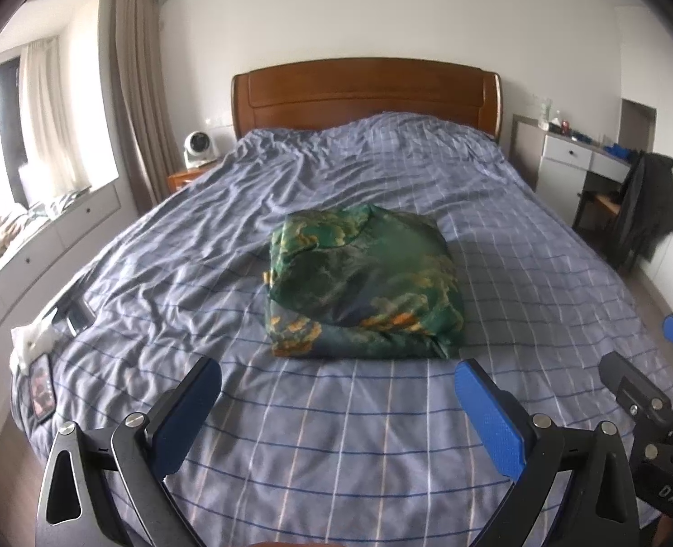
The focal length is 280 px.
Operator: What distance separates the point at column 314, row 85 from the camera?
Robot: 145.8 centimeters
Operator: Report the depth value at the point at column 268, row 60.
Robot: 144.3 centimeters
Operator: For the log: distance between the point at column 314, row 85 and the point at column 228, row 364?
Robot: 171.4 centimeters
